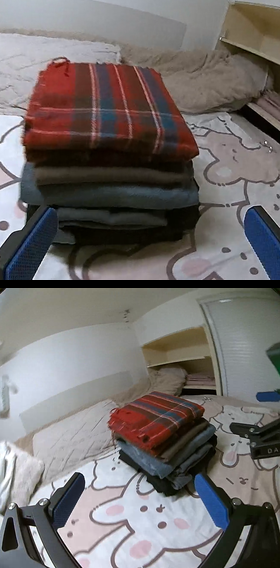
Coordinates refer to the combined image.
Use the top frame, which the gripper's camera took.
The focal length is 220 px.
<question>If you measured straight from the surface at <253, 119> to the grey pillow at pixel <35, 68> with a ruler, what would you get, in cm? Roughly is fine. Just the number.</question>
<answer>100</answer>
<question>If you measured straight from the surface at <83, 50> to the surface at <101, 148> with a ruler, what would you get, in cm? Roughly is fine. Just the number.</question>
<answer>67</answer>
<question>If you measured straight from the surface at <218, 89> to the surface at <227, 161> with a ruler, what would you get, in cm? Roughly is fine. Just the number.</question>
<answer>43</answer>
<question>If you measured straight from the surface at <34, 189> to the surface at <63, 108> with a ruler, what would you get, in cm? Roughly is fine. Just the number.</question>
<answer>12</answer>
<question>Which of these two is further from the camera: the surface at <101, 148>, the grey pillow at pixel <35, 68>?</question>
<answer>grey pillow at pixel <35, 68></answer>
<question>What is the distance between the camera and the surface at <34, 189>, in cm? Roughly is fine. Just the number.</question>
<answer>27</answer>
